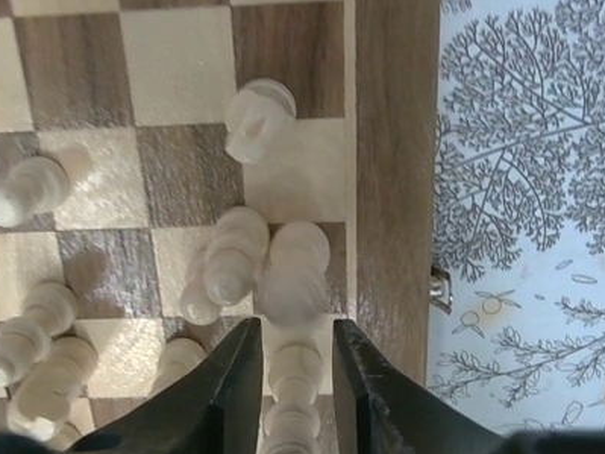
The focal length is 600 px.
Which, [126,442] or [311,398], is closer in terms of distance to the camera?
[126,442]

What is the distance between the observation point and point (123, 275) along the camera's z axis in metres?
0.187

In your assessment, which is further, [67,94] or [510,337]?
[510,337]

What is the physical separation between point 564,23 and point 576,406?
141 mm

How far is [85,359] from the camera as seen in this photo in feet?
0.625

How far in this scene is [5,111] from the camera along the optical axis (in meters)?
0.171

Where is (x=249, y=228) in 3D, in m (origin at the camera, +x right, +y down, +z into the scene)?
(-0.015, 0.001, 0.170)

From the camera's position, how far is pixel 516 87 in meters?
0.189

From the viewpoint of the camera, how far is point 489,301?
0.699 ft

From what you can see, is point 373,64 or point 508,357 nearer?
point 373,64

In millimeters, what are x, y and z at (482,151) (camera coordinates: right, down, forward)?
(59, -25, 196)

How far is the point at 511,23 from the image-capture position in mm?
183

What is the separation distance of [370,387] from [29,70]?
0.132 metres

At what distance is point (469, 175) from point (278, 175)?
67mm

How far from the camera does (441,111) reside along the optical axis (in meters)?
0.192

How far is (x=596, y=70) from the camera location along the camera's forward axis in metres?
0.186

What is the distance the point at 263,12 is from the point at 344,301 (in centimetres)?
8.8

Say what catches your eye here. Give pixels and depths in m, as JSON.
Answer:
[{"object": "board", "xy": [393, 117], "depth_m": 0.169}]
